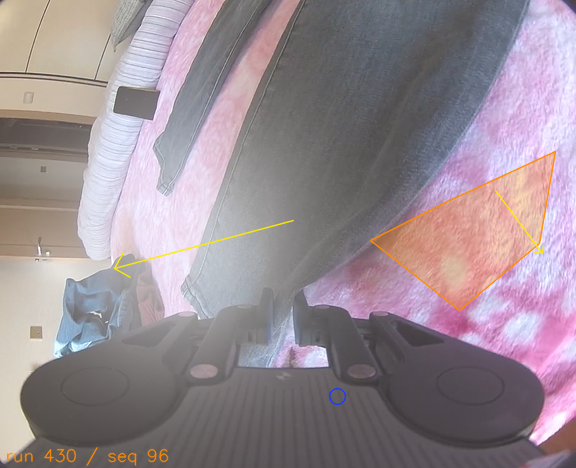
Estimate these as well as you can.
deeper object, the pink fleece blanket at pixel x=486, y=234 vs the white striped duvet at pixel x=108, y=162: the white striped duvet
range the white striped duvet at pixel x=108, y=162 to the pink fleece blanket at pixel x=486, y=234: 80.8 cm
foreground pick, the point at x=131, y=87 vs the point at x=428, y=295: the point at x=428, y=295
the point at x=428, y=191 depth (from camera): 10.4 cm
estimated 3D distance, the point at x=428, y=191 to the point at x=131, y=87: 70.4 cm
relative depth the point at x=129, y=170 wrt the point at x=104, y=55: -48.0 cm
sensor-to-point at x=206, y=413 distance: 4.7 cm
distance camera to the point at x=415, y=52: 9.9 cm
